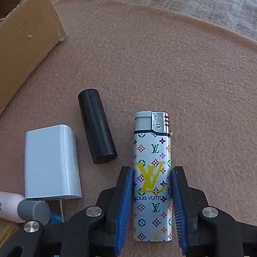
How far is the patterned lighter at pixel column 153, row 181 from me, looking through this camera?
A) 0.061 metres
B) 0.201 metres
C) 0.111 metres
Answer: C
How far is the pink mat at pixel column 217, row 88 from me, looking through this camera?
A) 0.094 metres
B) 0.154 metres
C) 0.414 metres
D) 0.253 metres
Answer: B
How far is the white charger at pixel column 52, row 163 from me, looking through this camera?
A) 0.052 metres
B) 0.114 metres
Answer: B
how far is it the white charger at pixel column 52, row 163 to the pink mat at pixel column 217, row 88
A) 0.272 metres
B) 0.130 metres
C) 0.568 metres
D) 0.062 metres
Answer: B
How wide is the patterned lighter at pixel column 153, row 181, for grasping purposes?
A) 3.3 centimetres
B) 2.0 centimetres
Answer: B
